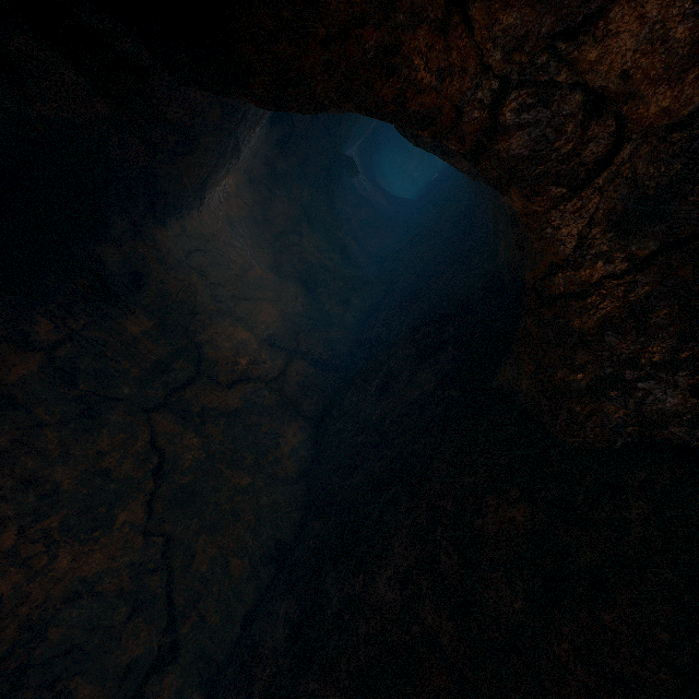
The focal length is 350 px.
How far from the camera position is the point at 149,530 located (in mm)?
4469

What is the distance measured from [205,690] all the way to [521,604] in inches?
144

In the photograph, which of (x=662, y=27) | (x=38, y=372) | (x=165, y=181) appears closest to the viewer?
(x=662, y=27)

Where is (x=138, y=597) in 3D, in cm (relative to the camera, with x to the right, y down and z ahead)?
(-248, 291, 410)

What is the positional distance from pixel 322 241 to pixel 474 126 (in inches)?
406

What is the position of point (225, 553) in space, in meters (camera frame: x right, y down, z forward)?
(-1.56, 2.57, 4.41)

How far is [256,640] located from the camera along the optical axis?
146 inches

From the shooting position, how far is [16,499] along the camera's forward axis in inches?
149

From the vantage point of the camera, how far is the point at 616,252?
2.11 metres

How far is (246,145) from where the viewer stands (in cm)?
654

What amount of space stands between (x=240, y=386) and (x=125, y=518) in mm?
2581

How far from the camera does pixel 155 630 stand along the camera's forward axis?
12.9ft

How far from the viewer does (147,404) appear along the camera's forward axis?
204 inches

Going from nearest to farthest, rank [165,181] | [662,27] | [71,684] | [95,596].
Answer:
[662,27] → [71,684] → [95,596] → [165,181]

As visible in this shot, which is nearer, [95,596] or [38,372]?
[95,596]

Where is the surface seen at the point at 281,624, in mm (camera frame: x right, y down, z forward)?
(-702, 2823, 3592)

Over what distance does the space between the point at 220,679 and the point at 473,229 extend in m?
8.93

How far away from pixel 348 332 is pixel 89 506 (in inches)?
239

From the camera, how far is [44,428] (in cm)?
418

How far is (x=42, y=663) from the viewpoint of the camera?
346cm

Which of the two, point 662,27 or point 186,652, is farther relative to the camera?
point 186,652

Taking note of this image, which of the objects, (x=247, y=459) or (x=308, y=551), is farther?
(x=247, y=459)

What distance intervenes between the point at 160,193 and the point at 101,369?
2.83 meters
